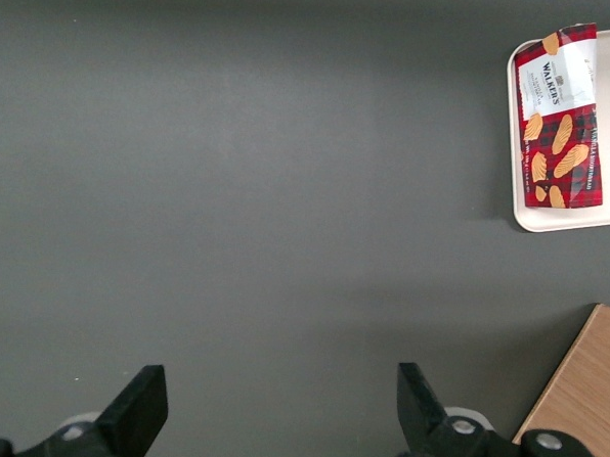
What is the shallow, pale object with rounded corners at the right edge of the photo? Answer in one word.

Tray

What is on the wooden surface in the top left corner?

The wooden surface is at bottom right

Please tell me the depth of the spot at (314, 345) as seen from the camera. Report lengths in millimetres. A rough figure will do. Number only.

612

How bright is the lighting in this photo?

Fairly dim, with soft shadows

How far off is the box at (561, 118) from whoever took this picture in millimetres? A rough figure will do. Number only.

494

Are the camera and the spot at (295, 361) more than 1300mm apart? Reply YES or NO.

NO

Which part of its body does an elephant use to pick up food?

An elephant uses its trunk to pick up food.

